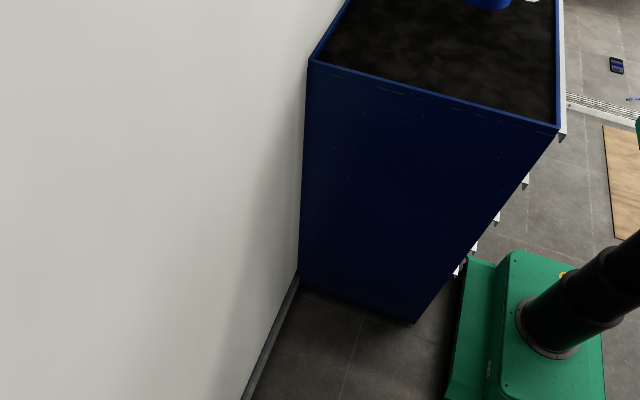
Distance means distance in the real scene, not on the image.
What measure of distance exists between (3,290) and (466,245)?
3.090 feet

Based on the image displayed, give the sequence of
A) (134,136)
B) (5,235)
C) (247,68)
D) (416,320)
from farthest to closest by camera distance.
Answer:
(416,320), (247,68), (134,136), (5,235)

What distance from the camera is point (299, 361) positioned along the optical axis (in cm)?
136.1

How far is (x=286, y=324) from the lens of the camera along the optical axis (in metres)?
1.433

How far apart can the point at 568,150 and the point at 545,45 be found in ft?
4.740

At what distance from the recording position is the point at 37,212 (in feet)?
0.886

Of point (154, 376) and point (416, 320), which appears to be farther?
point (416, 320)

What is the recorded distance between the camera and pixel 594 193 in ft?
6.231

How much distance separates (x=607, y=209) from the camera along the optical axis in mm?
1847

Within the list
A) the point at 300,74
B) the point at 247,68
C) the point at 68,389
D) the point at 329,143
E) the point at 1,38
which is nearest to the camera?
the point at 1,38

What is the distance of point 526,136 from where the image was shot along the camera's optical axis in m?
0.716

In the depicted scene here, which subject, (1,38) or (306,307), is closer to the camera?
(1,38)

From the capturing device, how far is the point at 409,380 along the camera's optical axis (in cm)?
134.9

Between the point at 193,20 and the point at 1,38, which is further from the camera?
the point at 193,20

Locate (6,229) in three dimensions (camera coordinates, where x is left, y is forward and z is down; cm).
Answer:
(19.5, 25.1, 1.8)

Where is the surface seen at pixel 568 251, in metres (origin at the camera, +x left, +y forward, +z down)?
(-1.045, 1.697, 0.216)

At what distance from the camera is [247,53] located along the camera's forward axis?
50.3 cm

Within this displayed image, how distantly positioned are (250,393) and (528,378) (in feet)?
2.688

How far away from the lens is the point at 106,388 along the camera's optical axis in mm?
429

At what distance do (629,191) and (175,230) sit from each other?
2.179m

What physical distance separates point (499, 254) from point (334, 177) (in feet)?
3.347

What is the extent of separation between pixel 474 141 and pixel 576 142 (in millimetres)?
1707

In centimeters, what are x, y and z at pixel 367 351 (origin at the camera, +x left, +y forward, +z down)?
(-16.4, 139.6, 52.4)
